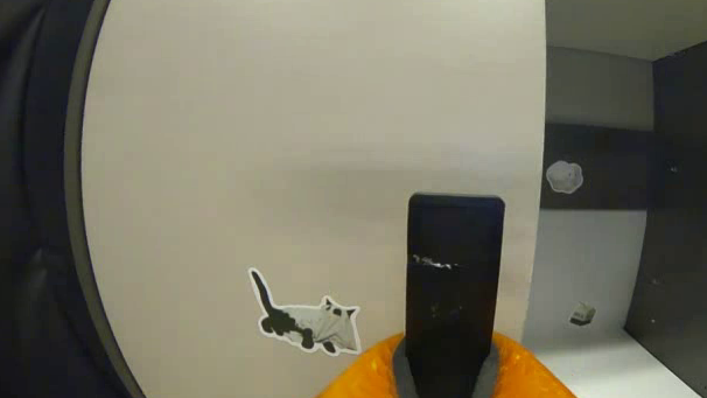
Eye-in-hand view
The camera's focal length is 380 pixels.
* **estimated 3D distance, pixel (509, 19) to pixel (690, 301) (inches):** 16.5
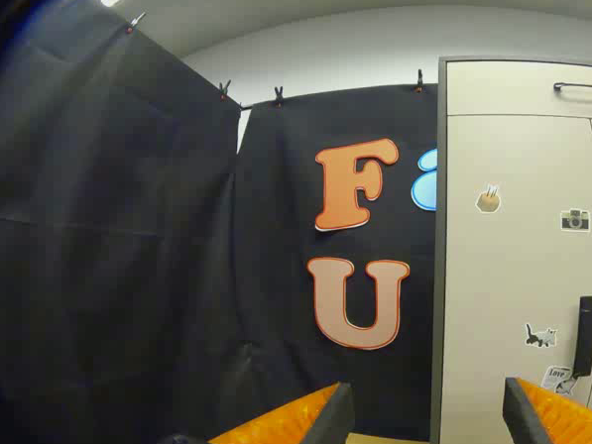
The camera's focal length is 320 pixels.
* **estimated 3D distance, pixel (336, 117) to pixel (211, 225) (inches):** 26.4
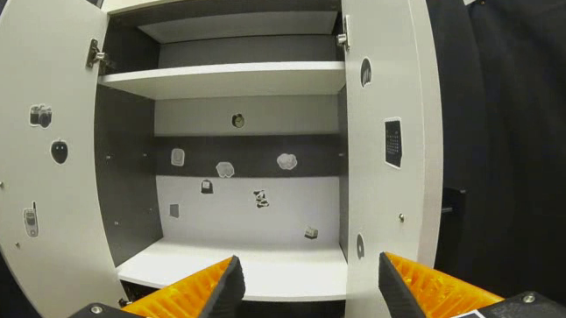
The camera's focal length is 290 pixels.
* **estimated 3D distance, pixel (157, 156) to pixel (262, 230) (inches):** 15.6
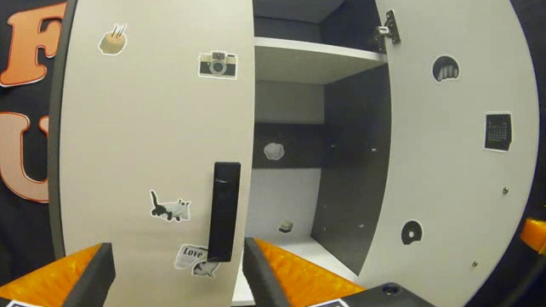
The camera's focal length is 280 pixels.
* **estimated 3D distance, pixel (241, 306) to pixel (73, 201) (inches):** 14.3
